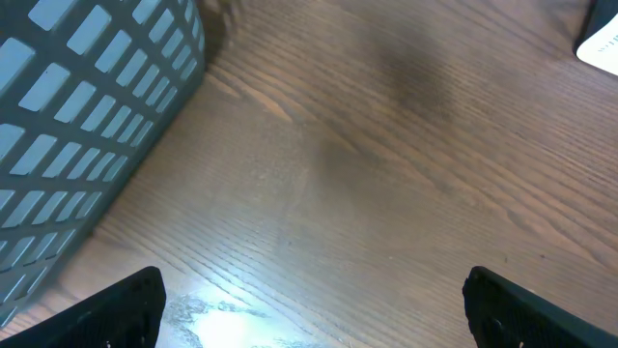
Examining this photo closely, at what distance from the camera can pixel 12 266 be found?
0.699 feet

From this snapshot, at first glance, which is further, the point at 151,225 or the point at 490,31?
the point at 490,31

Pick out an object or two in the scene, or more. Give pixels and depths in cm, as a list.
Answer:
- scanner [600,43]: 31.9 cm

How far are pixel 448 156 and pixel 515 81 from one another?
0.378 ft

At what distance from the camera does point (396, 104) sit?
334 millimetres

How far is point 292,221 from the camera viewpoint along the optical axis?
31.5cm

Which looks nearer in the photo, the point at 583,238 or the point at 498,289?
the point at 498,289

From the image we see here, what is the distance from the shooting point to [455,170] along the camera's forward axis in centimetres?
32.6

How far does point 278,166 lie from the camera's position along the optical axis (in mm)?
322

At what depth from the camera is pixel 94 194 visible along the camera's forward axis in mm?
258

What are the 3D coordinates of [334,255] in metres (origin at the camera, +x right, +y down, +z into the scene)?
(0.023, 0.080, 0.311)

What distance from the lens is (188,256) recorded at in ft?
1.012

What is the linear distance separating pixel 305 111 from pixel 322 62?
5.8cm

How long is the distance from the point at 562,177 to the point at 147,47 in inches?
15.85

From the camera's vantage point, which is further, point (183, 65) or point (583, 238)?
point (583, 238)

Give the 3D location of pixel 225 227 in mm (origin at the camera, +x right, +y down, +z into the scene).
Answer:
(-86, 53, 313)

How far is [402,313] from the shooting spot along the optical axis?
12.03 inches

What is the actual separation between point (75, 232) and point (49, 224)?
0.053m
